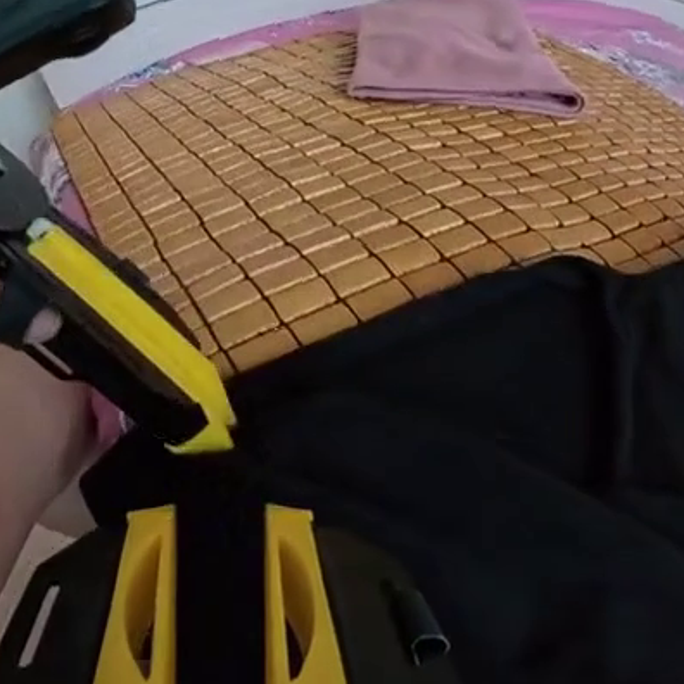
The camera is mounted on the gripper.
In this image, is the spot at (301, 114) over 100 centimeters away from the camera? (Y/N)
N

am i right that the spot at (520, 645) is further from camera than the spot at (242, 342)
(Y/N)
N

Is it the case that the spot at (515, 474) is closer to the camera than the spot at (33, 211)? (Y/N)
N

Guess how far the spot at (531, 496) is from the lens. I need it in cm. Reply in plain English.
18.5 centimeters or so.

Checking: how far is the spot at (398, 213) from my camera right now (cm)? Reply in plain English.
The depth is 35.2 centimeters.

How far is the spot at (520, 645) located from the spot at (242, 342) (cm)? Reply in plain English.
That's roughly 20.0 centimeters.

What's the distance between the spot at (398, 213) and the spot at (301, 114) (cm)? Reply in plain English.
About 21.7 centimeters.

